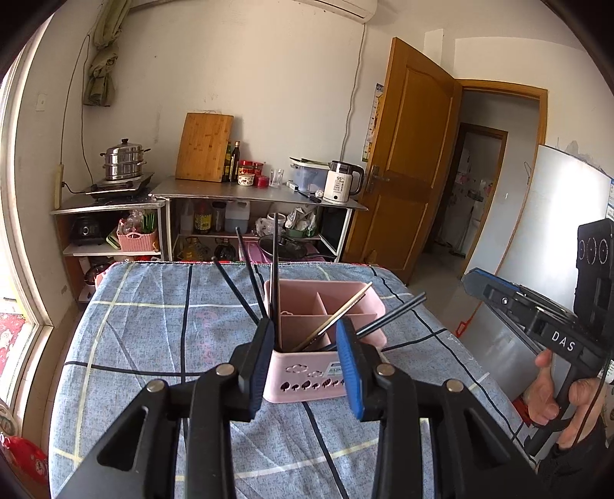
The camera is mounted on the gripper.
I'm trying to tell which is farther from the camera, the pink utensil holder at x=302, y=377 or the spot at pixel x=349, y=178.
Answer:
spot at pixel x=349, y=178
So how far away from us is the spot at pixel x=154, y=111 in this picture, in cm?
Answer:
101.6
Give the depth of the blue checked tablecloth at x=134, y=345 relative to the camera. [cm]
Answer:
28.5
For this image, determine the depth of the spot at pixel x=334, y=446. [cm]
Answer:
22.7
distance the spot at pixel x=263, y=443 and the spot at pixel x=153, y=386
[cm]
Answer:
23.1
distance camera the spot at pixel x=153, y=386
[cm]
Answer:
6.2
